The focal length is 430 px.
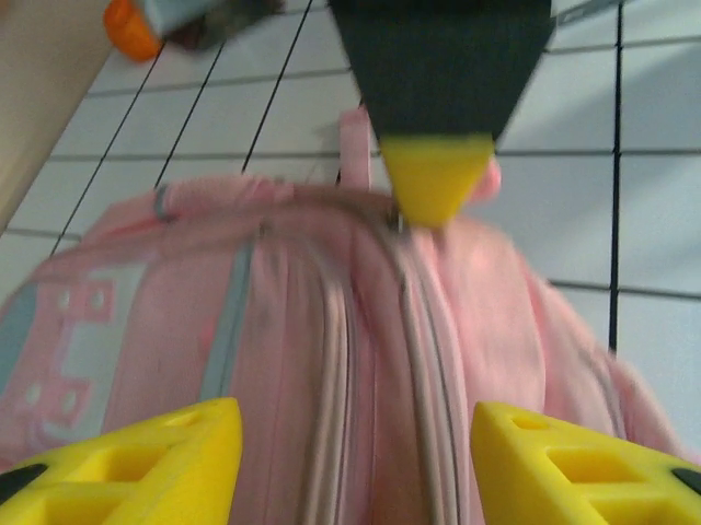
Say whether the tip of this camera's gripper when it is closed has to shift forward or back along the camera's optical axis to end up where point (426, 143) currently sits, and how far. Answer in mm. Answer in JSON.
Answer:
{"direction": "forward", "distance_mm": 31}

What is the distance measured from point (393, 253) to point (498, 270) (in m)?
0.043

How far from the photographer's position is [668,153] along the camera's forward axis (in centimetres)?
28.0

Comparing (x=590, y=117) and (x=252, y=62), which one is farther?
(x=252, y=62)

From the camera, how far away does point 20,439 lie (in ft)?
0.816

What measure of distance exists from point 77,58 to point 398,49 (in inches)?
25.23

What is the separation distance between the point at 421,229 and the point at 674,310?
0.594 ft

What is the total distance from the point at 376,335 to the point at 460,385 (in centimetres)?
3.3

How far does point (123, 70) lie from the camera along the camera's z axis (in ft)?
1.818

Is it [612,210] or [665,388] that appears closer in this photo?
[665,388]

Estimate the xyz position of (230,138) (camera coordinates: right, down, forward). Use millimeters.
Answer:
(-117, -125, 427)

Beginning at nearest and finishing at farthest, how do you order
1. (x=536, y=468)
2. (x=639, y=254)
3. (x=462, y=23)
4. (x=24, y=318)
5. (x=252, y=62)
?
(x=536, y=468) < (x=462, y=23) < (x=639, y=254) < (x=24, y=318) < (x=252, y=62)

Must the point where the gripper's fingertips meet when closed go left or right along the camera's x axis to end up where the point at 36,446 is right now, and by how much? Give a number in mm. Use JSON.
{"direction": "left", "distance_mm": 175}

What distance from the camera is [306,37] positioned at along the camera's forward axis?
458 mm

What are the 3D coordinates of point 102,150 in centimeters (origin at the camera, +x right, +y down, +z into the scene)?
(-28.2, -13.1, 49.3)

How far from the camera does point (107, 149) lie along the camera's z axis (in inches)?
19.36

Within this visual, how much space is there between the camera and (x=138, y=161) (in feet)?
1.514

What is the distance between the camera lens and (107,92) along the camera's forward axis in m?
0.543

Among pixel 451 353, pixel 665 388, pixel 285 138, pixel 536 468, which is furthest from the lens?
pixel 285 138

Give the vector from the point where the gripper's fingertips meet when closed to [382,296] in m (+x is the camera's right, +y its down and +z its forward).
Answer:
(0.010, -0.023, 0.056)

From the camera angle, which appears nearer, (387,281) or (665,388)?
(387,281)

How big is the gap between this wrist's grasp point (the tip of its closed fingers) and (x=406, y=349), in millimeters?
50

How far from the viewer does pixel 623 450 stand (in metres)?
0.070

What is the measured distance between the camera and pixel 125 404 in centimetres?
21.6

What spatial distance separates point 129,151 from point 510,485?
509mm

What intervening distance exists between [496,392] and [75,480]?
0.122 m

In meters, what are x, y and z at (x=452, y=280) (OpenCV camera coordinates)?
(0.037, 0.006, 0.155)
